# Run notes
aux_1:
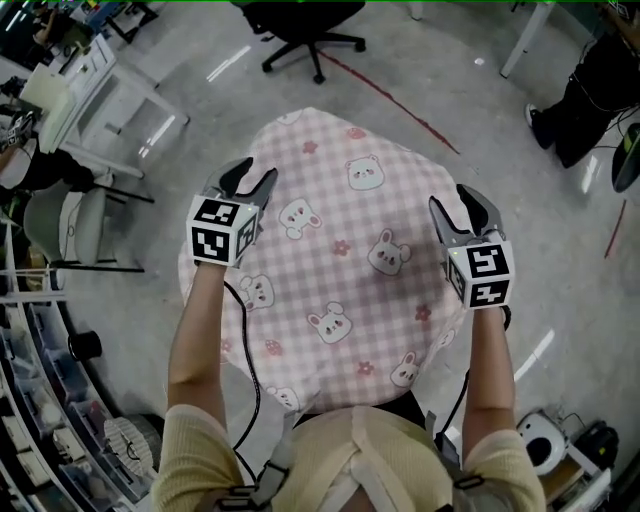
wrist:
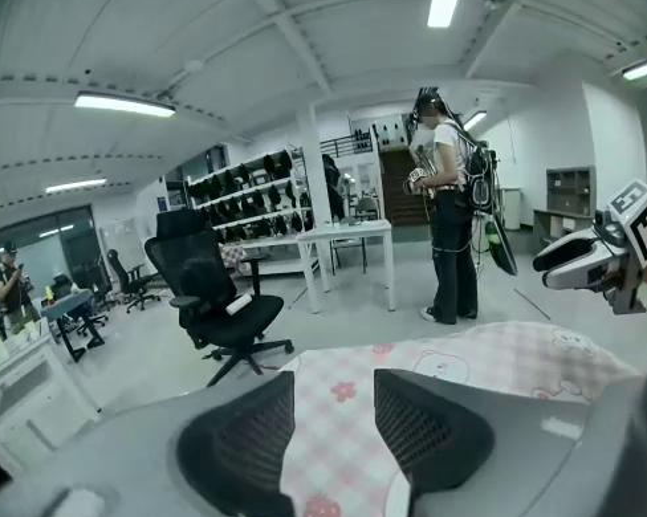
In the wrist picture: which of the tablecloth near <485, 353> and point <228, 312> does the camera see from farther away Point <228, 312>
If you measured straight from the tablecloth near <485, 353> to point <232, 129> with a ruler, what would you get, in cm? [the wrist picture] 392.7 centimeters
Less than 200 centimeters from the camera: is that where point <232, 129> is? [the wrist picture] No
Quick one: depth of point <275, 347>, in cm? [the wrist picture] 141.6 centimeters
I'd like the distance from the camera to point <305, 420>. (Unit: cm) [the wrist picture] 19.6 centimeters
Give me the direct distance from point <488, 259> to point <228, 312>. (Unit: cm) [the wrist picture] 334.3 centimeters
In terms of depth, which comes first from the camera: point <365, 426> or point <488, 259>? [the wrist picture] Point <365, 426>
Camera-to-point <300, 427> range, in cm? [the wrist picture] 18.7 centimeters
